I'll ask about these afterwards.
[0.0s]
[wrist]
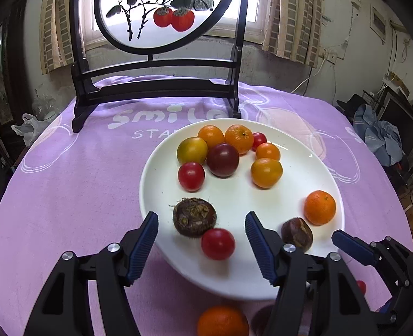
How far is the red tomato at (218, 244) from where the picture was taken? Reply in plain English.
0.129 metres from the camera.

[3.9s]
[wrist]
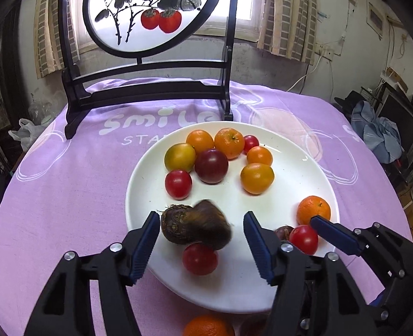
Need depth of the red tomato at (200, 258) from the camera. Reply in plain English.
Its depth is about 0.123 metres.

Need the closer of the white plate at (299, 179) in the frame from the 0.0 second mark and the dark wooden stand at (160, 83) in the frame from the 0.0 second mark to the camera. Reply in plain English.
The white plate is closer.

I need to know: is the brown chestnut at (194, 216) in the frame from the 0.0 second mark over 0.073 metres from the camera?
Yes

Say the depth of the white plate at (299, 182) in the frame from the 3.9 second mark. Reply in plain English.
Maybe 0.219 metres.

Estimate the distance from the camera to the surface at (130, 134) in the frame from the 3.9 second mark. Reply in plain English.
Maybe 0.264 metres.

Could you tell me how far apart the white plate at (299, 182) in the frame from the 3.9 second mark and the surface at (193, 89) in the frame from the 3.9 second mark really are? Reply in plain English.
Approximately 0.259 metres.

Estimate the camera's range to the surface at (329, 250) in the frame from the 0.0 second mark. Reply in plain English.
0.127 metres.

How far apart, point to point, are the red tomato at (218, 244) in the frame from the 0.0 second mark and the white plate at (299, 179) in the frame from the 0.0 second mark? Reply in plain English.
Looks like 0.167 metres.

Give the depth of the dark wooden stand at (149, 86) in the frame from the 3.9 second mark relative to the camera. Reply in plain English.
Estimated at 0.302 metres.

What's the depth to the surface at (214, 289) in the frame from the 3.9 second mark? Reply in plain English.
I'd estimate 0.118 metres.

